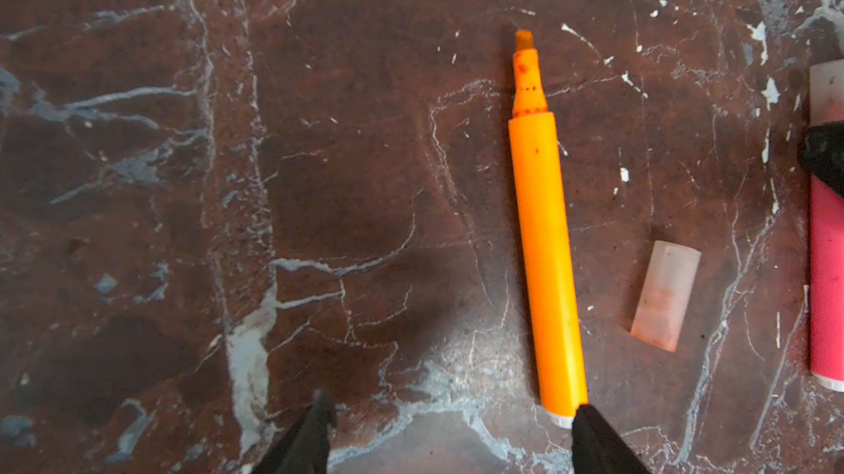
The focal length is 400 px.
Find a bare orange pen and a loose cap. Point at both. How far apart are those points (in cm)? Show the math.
Bare orange pen: pixel (544, 248), depth ≈ 12.7 cm
Loose cap: pixel (665, 295), depth ≈ 14.4 cm
Difference across the image ≈ 5.1 cm
Depth difference = 14.4 - 12.7 = 1.7 cm
Distance = sqrt(difference across the image^2 + depth difference^2) = sqrt(5.1^2 + 1.7^2) = 5.4 cm
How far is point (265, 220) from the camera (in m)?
0.115
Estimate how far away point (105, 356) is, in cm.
10.5
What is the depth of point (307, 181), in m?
0.118
